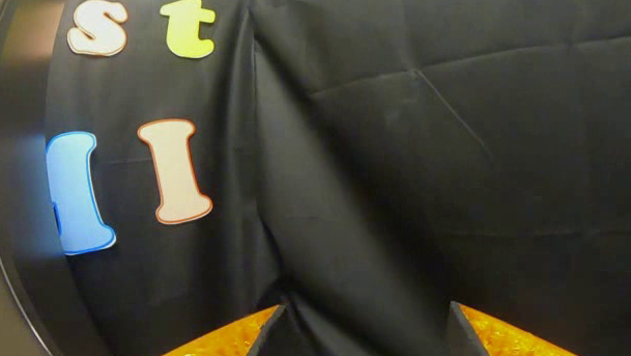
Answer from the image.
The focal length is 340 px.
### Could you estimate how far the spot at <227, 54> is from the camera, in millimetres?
1027 mm or so.

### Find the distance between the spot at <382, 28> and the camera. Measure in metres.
Maybe 0.668 m.

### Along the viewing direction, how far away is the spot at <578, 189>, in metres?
Depth: 0.413 m.

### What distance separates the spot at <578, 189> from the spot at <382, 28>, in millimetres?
I get 560 mm.

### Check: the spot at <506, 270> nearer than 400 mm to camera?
no

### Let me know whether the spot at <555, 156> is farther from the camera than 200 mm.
yes

